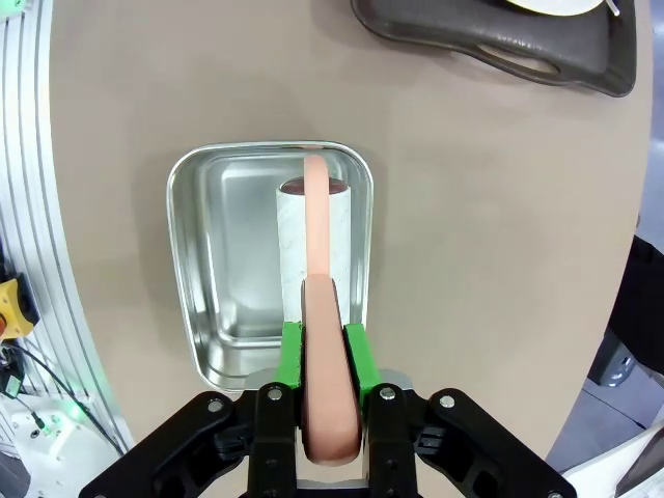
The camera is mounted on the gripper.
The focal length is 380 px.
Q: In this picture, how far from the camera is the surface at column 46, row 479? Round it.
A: Approx. 39 cm.
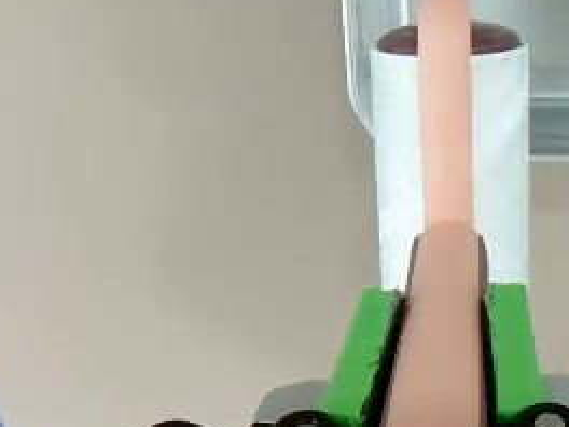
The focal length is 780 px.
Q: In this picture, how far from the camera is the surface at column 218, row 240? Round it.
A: Approx. 45 cm.
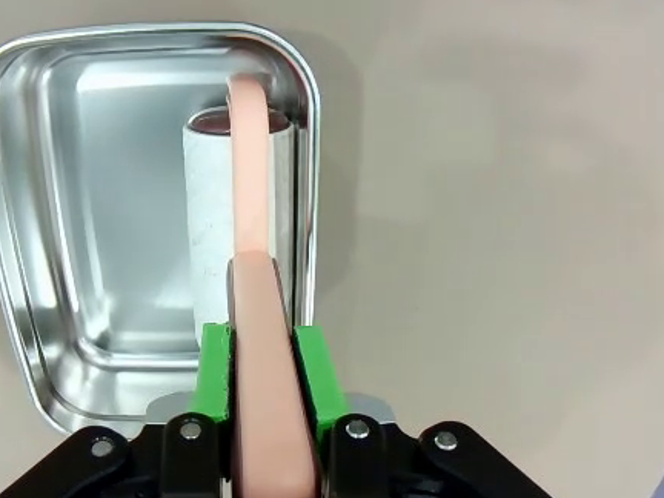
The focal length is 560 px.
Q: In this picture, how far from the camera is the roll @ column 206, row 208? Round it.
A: Approx. 19 cm.
